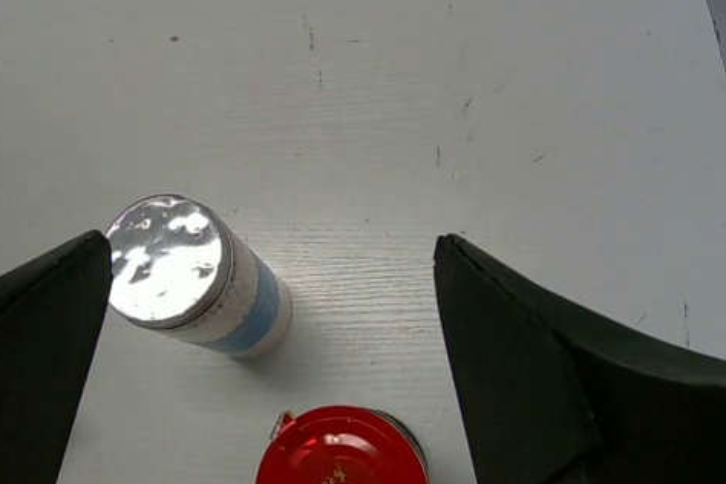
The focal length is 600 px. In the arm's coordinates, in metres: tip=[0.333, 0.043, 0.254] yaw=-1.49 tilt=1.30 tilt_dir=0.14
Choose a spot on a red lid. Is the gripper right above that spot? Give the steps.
Red lid: at (343, 475)
Going straight down, the gripper lands at: (364, 361)
Error right in the picture: about 0.003 m
Error up in the picture: about -0.056 m
Picture right, in the arm's axes = (cos(yaw), sin(yaw)) = (cos(-1.49), sin(-1.49)) = (0.081, -0.997)
Picture up, in the arm's axes = (-sin(yaw), cos(yaw)) = (0.997, 0.081)
Move = error right * picture right + error up * picture up = 0.003 * (0.081, -0.997) + (-0.056) * (0.997, 0.081) = (-0.056, -0.008) m
New position = tip + move = (0.333, 0.043) + (-0.056, -0.008) = (0.277, 0.035) m
Distance to move = sqrt((-0.056)^2 + (-0.008)^2) = 0.057 m
Lined up (within 0.02 m)? 0.057 >= 0.02, so no
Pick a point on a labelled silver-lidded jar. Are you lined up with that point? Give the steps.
Labelled silver-lidded jar: at (190, 284)
Going straight down, the gripper lands at: (364, 361)
Error right in the picture: about -0.057 m
Error up in the picture: about 0.015 m
Picture right, in the arm's axes = (cos(yaw), sin(yaw)) = (cos(-1.49), sin(-1.49)) = (0.081, -0.997)
Picture up, in the arm's axes = (-sin(yaw), cos(yaw)) = (0.997, 0.081)
Move = error right * picture right + error up * picture up = -0.057 * (0.081, -0.997) + 0.015 * (0.997, 0.081) = (0.010, 0.058) m
New position = tip + move = (0.333, 0.043) + (0.010, 0.058) = (0.343, 0.101) m
Distance to move = sqrt(0.010^2 + 0.058^2) = 0.059 m
Lined up (within 0.02 m)? 0.059 >= 0.02, so no
